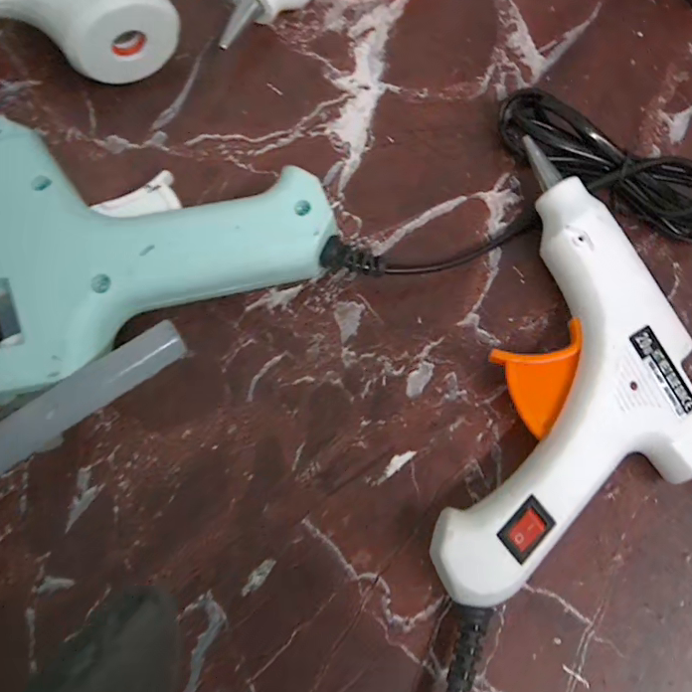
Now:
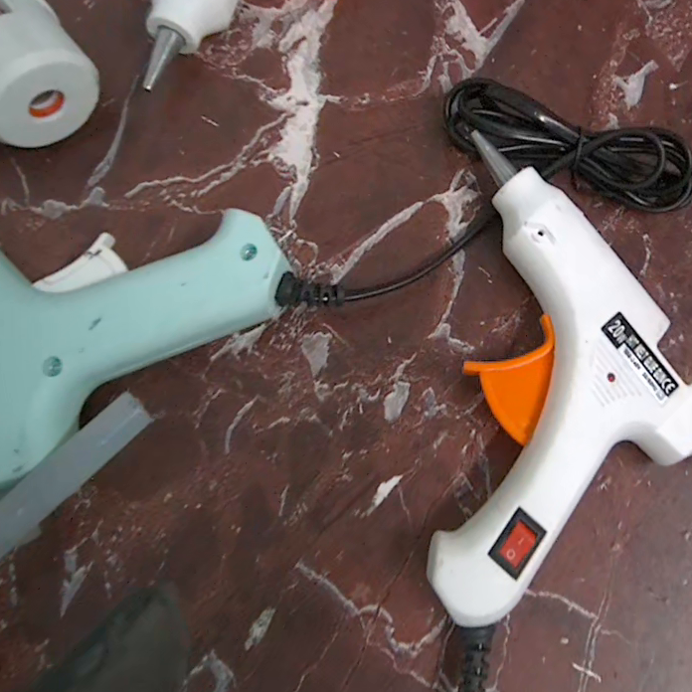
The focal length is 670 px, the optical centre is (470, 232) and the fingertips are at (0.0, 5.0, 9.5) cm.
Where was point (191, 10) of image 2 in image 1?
out of view
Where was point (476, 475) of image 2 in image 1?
[488, 464]
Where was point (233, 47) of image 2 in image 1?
[305, 25]
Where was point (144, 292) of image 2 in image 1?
[198, 229]
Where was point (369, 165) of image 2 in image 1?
[419, 154]
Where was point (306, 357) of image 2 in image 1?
[338, 323]
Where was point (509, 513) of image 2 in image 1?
[521, 499]
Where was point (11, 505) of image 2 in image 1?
[41, 408]
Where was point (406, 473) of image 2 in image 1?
[420, 450]
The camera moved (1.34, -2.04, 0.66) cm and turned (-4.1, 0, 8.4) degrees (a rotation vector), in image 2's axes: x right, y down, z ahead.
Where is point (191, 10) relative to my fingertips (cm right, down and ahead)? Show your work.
In image 1: out of view, so can't triangulate
Estimated depth: about 25.0 cm
Right of the camera: about -10.4 cm
Down from the camera: about -7.8 cm
Offset = (right, down, depth) - fingertips = (-10.4, -7.8, 25.0) - (0.0, 5.0, 9.5) = (-10.4, -12.8, 15.5) cm
Would closing now pinch that exact spot? no
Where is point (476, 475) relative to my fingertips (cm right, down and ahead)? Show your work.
In image 1: (488, 464)
Lens distortion: small
With the camera's turn undone = (488, 464) rotated by (4.1, 0, -8.4) degrees = (517, 407)
Shift in y = 407 - 475 = -68 px
Pixels from centre = 407 - 232 = 175 px
Depth = (focal length * move down - pixels from centre * move ahead) / shift = (670 * (-2.04) - 175 * 0.66) / (-68) = (-1366.8 - 115.5) / (-68) = -1482.3 / (-68) = 21.8 cm
Right of the camera: about 0.2 cm
Down from the camera: about 7.5 cm
Offset = (right, down, depth) - fingertips = (0.2, 7.5, 21.8) - (0.0, 5.0, 9.5) = (0.2, 2.5, 12.3) cm
Would closing now pinch that exact spot? no
